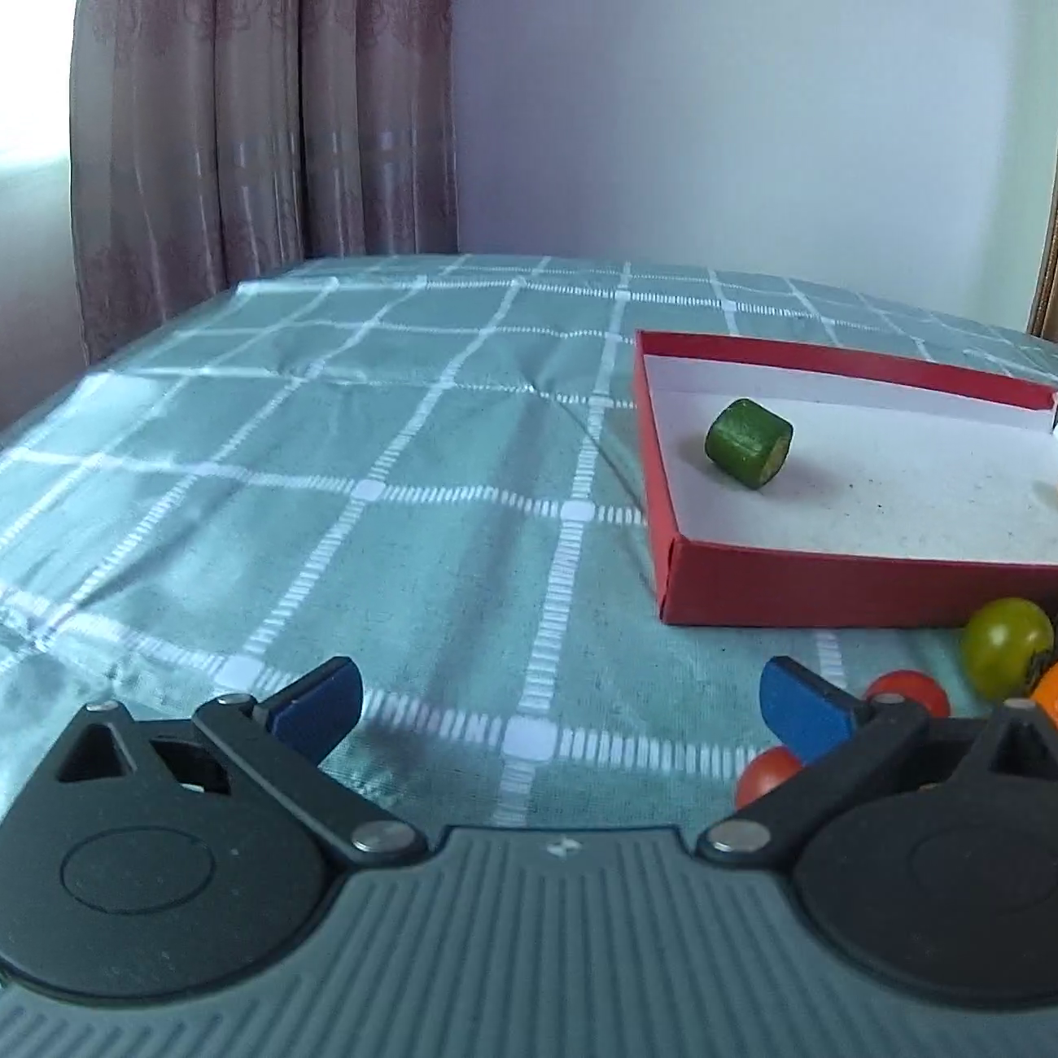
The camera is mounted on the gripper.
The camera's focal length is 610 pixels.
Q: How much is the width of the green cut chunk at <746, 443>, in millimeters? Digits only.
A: 35
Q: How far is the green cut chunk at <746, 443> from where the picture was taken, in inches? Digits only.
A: 9.5
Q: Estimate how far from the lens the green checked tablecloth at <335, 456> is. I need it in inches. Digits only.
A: 10.5
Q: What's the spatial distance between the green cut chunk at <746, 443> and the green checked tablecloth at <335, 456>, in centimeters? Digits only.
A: 18.3
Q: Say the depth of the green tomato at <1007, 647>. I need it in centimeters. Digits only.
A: 14.6
